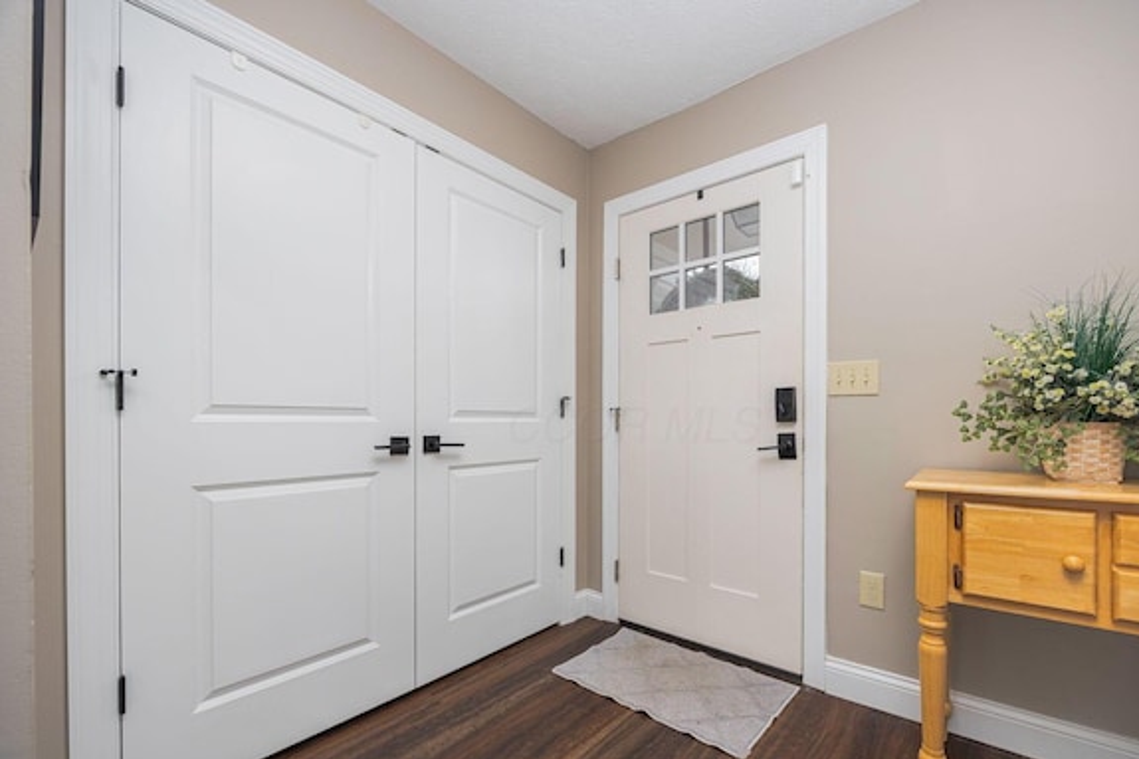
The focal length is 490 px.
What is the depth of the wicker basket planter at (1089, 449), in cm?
124.5
